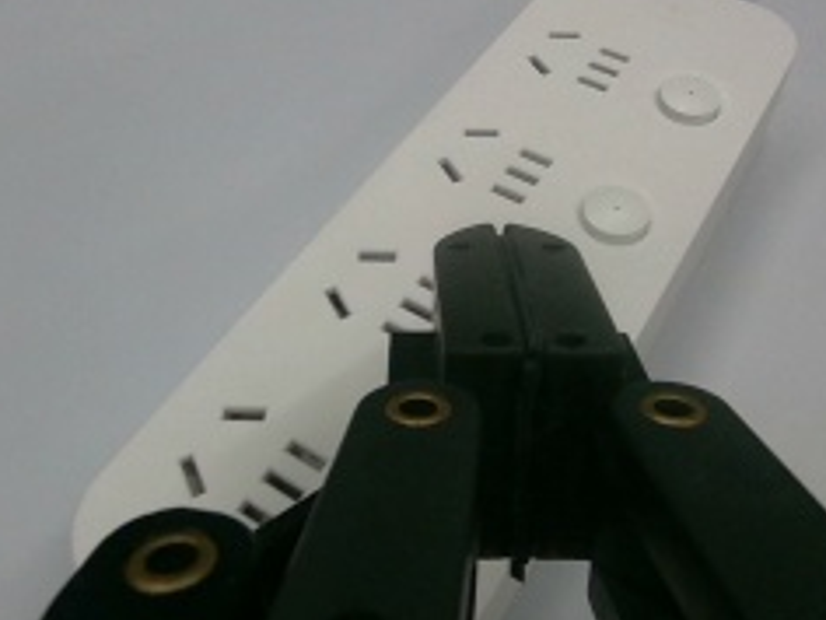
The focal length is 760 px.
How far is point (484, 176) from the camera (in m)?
0.17
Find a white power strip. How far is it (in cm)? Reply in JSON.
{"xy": [586, 141], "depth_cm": 17.3}
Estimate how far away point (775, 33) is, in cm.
19.5
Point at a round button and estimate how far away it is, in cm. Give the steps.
Position in the image: (610, 211)
Endpoints: (582, 215), (649, 215)
Span in the image = 649 − 582 = 67 px
Real span ≈ 1.4 cm
Depth = focal length × real span / span in the image = 760 × 1.4 / 67 = 15.9 cm
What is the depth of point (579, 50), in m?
0.19
